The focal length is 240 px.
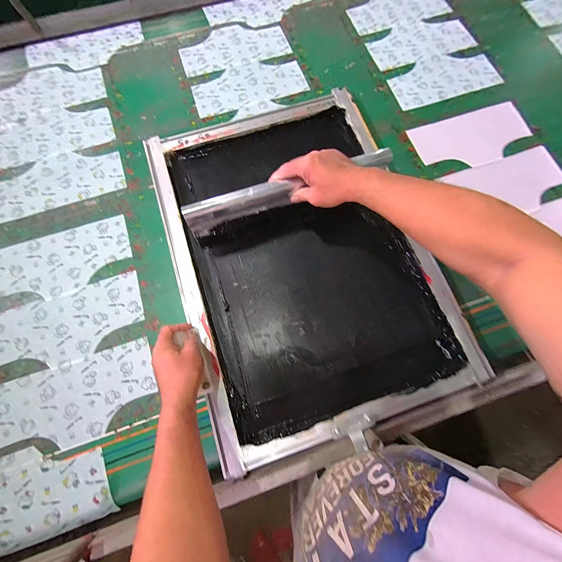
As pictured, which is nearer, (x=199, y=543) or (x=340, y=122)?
(x=199, y=543)

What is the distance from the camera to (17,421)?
18.52 inches

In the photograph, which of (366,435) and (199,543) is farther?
(366,435)

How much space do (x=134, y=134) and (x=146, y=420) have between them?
691 mm

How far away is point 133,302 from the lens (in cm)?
51.8

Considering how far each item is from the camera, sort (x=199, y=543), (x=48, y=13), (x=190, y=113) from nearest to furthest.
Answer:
(x=199, y=543)
(x=190, y=113)
(x=48, y=13)

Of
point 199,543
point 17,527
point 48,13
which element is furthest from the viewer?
point 48,13

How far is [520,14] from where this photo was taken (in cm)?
78.8

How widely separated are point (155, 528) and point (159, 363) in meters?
0.20

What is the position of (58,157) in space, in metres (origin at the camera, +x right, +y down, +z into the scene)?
(-0.575, -0.318, 0.615)

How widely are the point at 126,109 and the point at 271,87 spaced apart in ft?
1.33

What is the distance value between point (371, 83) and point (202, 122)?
49.5 centimetres

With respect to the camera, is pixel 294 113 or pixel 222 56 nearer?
pixel 294 113

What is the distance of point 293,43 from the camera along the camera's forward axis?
0.72 m

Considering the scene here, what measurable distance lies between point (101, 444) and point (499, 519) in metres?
0.59

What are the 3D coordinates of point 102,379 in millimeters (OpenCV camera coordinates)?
(-359, 197, 480)

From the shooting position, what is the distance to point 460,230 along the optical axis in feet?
0.97

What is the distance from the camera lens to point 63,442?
1.488ft

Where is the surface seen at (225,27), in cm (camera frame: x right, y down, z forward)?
(-17.2, -78.8, 74.1)

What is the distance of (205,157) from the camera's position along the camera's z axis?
604mm

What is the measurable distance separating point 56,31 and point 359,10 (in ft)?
3.15

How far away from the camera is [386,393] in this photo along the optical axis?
452mm

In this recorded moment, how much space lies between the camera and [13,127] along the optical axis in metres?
0.64
